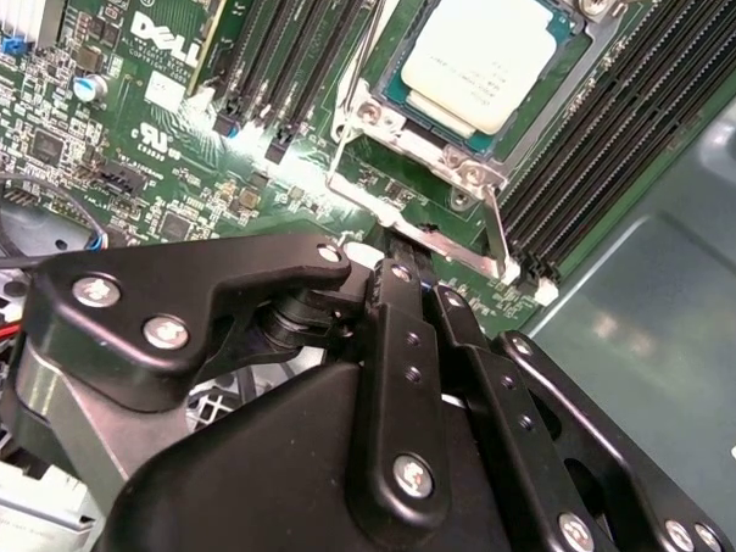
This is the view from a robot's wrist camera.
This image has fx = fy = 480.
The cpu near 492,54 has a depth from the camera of 16.4 cm.
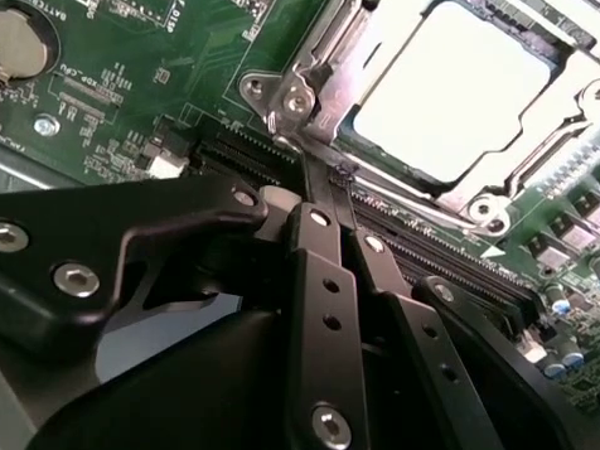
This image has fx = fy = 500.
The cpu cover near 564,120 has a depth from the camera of 14.8 cm.
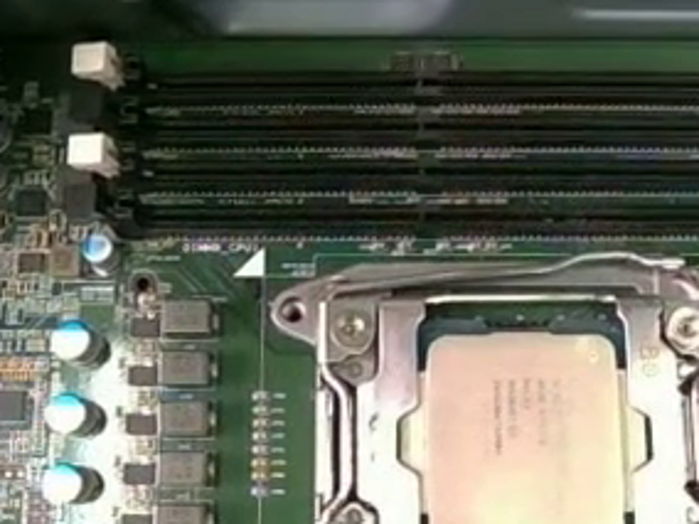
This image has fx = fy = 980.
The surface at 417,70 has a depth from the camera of 21.9 cm.
